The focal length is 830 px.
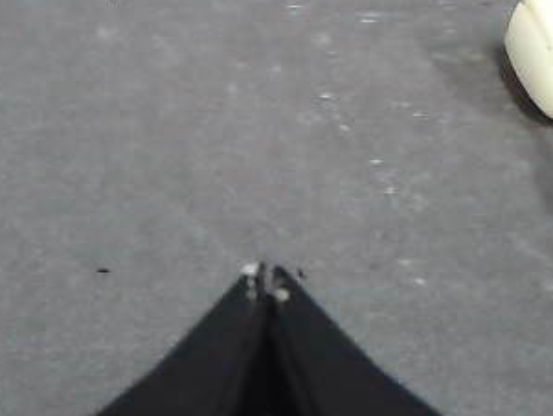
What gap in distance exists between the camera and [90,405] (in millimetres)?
260

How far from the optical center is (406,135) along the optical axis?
39.8 cm

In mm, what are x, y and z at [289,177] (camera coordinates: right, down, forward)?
(6, -13, 364)

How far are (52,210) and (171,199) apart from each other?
0.047 metres

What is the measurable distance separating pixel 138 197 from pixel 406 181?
117 millimetres

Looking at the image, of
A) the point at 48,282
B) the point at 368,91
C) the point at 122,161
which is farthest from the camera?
the point at 368,91

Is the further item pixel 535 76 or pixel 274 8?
pixel 274 8

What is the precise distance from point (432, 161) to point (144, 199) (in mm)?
134

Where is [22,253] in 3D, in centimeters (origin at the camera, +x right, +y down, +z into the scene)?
(-9.4, 1.6, 31.1)

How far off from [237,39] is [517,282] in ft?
0.713

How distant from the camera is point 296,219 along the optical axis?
34.1 centimetres

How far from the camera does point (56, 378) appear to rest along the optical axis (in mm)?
268

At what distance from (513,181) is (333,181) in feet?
0.270

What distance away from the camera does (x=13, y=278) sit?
30.0 cm

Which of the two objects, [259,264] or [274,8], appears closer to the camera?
[259,264]

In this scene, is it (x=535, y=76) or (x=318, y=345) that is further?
(x=535, y=76)

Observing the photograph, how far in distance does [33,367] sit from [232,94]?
0.613ft

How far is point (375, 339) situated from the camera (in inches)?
11.52

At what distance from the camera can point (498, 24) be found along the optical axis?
508 mm

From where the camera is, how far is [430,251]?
0.332 metres

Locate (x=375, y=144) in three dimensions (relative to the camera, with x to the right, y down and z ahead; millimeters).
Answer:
(47, -30, 390)

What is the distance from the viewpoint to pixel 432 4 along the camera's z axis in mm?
525

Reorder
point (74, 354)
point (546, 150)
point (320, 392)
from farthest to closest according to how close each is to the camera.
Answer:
point (546, 150), point (74, 354), point (320, 392)
